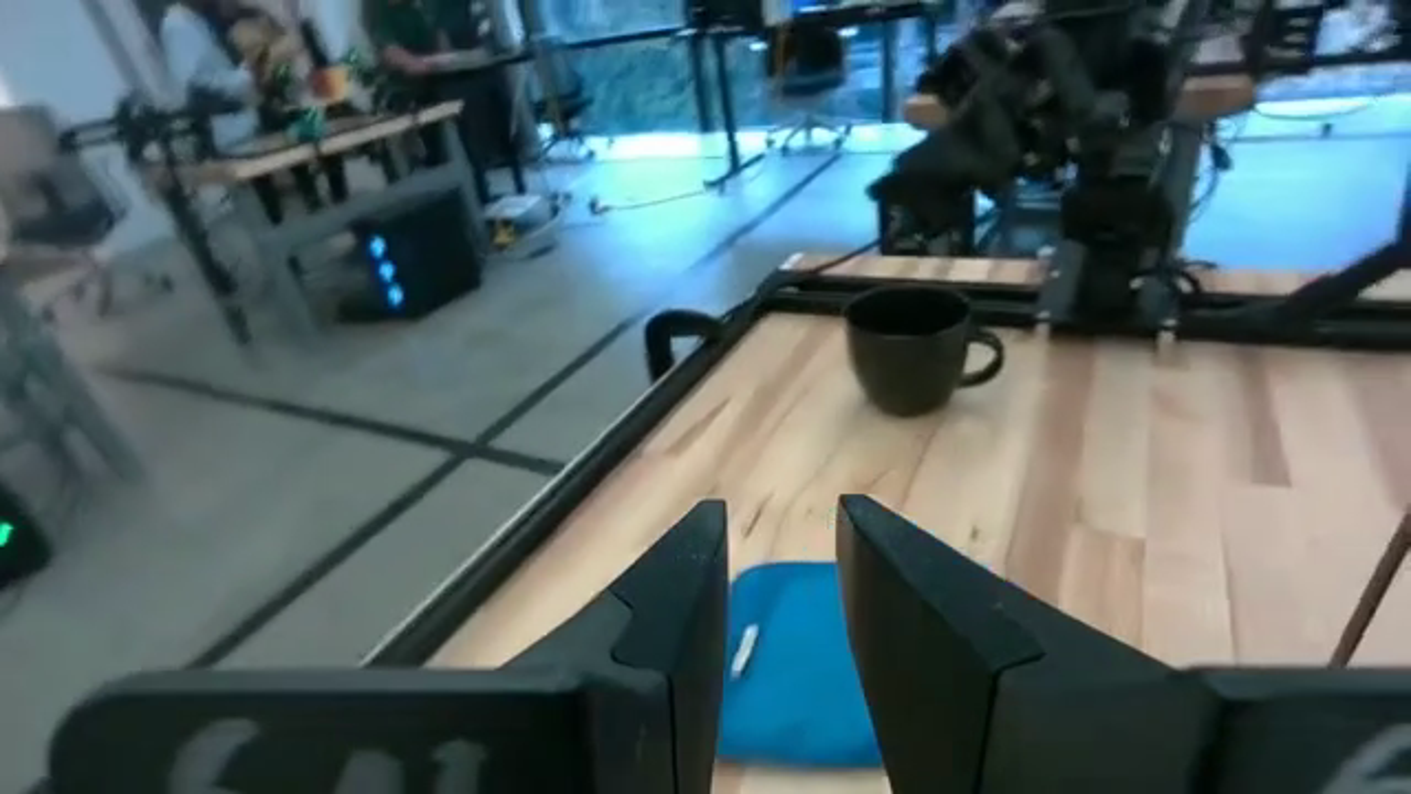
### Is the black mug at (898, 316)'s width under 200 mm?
Yes.

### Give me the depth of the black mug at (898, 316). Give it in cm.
Close to 66.9 cm.

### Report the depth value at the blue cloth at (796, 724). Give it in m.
Close to 0.377 m.

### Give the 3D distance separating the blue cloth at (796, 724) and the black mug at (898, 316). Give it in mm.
About 407 mm apart.

